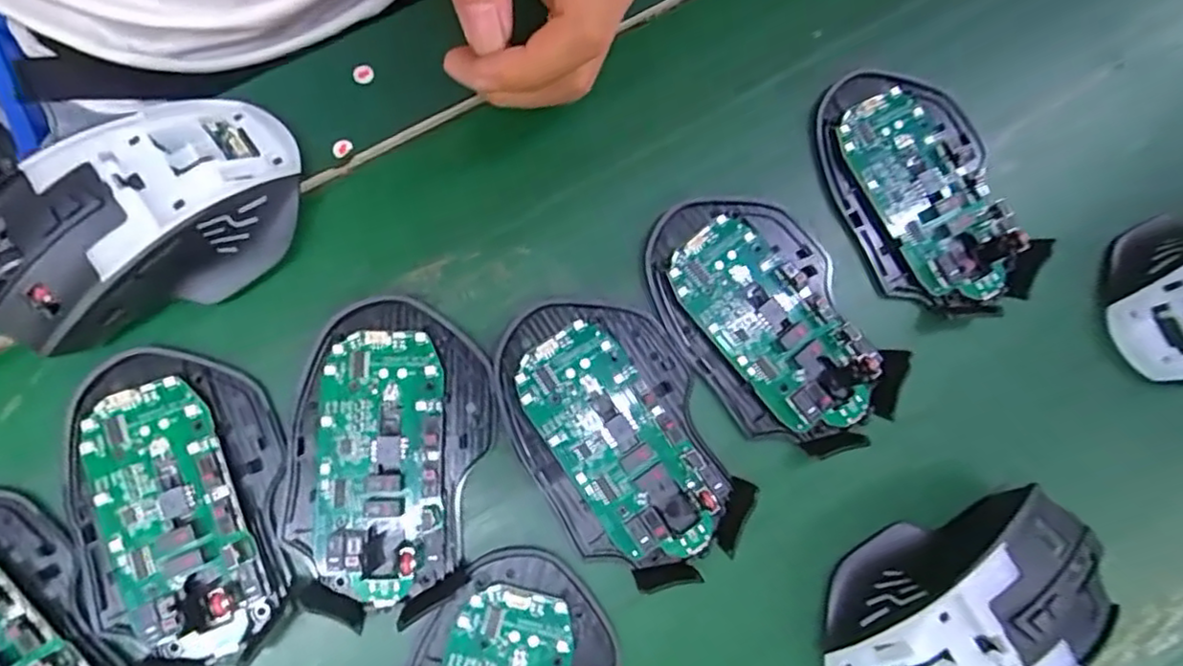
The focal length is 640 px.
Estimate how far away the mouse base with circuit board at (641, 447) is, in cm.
25.2
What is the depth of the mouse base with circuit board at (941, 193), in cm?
27.8
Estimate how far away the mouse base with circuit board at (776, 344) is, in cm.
26.3
